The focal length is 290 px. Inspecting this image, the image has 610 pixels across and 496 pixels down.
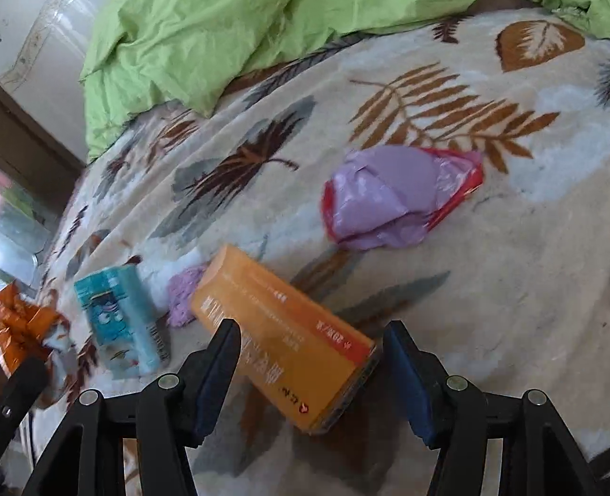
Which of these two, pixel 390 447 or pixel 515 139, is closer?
pixel 390 447

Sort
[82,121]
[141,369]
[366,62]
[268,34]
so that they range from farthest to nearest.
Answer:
[82,121] → [268,34] → [366,62] → [141,369]

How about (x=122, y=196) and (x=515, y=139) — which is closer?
(x=515, y=139)

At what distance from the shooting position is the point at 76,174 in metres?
0.83

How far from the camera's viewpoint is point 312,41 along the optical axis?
1.026 ft

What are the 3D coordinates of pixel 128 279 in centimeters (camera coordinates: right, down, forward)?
(-11.3, 2.0, 16.2)

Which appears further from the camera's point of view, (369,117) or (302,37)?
(302,37)

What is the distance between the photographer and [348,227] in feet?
0.43

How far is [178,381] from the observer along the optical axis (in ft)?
0.24

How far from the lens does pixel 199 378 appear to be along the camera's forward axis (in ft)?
0.26

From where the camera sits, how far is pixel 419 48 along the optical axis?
0.745ft

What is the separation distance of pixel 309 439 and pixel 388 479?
0.04 m

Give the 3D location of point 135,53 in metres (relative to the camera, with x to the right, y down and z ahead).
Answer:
(-0.266, -0.301, 0.318)

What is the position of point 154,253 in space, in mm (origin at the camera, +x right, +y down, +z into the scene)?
(-134, 5, 236)

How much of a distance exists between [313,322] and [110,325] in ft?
0.47

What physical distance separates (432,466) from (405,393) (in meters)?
0.04

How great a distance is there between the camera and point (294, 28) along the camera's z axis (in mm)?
302

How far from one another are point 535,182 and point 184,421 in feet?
0.61

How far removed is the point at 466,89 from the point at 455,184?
11.2 centimetres

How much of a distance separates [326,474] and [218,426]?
2.67 inches

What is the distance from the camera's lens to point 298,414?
0.328 ft

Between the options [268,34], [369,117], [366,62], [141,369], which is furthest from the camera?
[268,34]

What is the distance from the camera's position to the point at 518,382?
0.08 m
